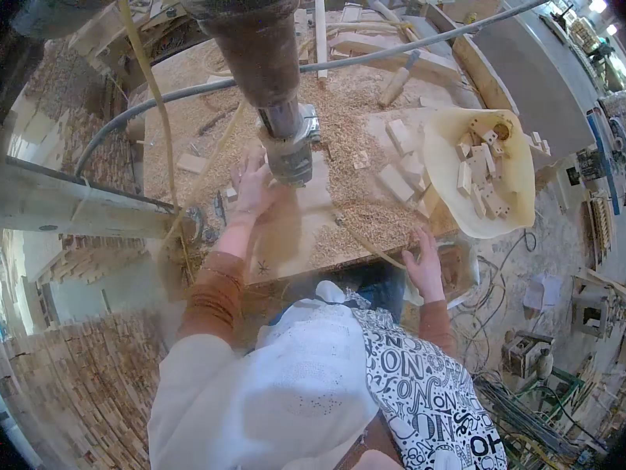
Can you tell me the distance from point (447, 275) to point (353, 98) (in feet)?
3.087

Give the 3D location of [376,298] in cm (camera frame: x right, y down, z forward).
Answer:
(20.0, 20.2, 72.7)

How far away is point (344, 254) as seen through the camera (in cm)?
54.9

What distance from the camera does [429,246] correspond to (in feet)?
1.565

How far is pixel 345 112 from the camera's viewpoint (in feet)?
1.840

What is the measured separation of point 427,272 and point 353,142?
344mm

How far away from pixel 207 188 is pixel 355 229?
36.9 cm

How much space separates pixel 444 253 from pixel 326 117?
2.780 feet

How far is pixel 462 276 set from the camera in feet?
3.208

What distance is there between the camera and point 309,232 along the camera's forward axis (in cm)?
55.4

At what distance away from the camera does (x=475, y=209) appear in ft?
1.818

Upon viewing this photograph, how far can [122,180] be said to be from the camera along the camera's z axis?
1.250 metres

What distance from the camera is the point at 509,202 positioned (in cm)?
56.1

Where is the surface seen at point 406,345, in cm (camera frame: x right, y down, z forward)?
(11.3, 13.4, 25.4)

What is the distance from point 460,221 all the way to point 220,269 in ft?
1.740

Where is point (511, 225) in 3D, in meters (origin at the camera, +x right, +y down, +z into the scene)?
(0.613, -0.026, 0.555)

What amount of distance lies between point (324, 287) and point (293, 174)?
0.950 feet

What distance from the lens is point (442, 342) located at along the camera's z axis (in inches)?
54.55
